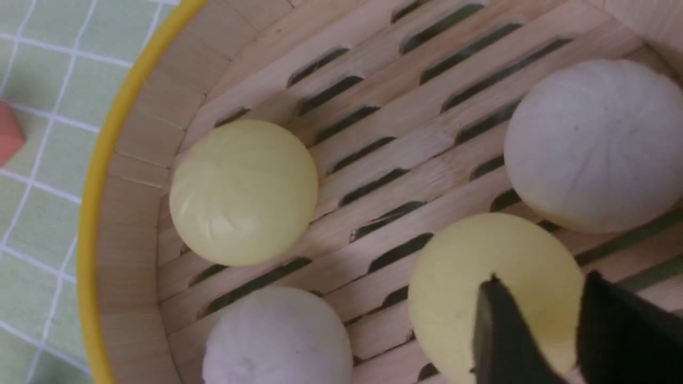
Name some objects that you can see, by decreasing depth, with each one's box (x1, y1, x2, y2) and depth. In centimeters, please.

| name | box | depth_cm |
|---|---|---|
| red plastic block | [0, 101, 25, 166] | 26.8 |
| bamboo steamer basket | [78, 0, 683, 384] | 18.7 |
| yellow bun | [170, 120, 318, 266] | 16.9 |
| yellow bun | [408, 214, 583, 384] | 13.3 |

